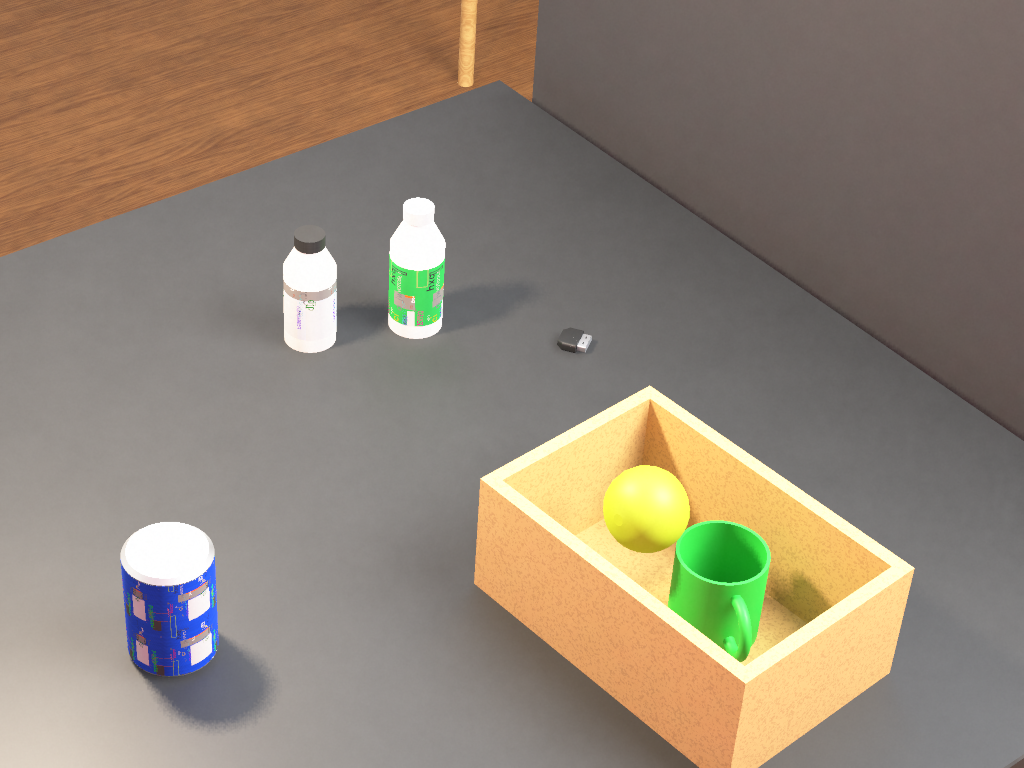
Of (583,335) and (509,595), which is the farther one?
(583,335)

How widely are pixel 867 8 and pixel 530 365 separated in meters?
0.481

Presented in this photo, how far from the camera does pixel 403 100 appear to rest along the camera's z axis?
3727 mm

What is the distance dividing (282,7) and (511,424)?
2.156 metres

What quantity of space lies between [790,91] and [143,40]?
1935 mm

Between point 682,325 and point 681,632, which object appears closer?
point 681,632

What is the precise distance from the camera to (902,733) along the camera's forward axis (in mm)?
1710

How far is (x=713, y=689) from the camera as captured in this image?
1613 millimetres

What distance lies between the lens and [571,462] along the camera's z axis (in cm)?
180.6

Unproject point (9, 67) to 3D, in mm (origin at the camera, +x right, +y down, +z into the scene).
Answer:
(-893, -562, 3741)

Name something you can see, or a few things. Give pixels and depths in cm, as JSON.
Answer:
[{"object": "mug", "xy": [719, 601], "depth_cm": 171.9}]

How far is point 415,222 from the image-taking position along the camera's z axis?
6.622 feet

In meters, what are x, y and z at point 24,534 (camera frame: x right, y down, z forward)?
(-0.425, 0.131, 1.838)

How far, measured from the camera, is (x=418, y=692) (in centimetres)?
171.6

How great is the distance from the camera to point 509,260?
86.81 inches

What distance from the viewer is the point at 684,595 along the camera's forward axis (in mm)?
1736

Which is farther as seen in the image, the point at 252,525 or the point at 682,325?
the point at 682,325

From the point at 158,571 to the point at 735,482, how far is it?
19.47 inches
